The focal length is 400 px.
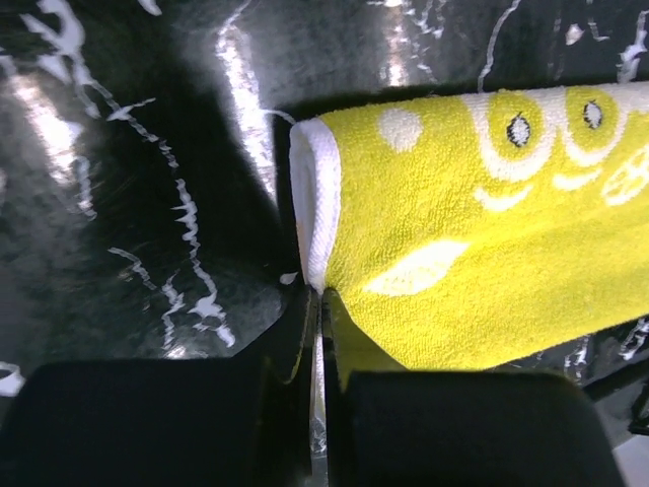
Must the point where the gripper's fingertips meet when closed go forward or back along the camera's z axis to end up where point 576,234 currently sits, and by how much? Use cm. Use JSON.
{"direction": "forward", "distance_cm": 2.2}

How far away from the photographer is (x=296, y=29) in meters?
0.107

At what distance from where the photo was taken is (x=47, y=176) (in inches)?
4.03

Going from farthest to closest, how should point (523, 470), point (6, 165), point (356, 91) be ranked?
point (356, 91)
point (6, 165)
point (523, 470)

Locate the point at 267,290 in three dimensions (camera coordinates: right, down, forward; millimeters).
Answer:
(-22, 16, 147)

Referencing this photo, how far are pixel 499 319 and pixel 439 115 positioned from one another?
99 mm

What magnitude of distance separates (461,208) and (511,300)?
0.067 metres

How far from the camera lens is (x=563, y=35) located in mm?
141

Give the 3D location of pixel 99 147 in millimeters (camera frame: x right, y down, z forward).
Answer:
(-60, -26, 104)

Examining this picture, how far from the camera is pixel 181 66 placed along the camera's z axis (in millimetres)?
102

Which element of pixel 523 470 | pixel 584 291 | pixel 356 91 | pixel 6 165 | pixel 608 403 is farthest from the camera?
pixel 608 403

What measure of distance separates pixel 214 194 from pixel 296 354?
0.062m

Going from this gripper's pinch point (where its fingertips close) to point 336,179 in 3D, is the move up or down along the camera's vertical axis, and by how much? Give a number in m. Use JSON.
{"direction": "up", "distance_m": 0.039}

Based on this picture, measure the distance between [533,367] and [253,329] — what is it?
0.668 feet

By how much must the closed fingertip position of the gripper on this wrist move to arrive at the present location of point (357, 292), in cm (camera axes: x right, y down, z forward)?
(1.3, -0.3, -1.0)

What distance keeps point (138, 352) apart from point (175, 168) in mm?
70

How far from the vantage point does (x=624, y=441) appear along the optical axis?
0.420 meters

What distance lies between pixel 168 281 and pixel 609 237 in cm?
19.1

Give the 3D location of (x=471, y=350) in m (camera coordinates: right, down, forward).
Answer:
(0.064, 0.045, 0.173)

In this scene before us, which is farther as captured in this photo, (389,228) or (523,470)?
(389,228)

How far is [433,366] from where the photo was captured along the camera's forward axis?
168mm

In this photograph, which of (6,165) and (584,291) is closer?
(6,165)

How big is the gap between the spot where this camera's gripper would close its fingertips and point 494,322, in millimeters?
81

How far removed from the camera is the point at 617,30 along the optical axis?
0.148 meters

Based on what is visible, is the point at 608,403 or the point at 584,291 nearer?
the point at 584,291

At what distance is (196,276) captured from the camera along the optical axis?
0.133 meters

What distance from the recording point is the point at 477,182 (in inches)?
5.05
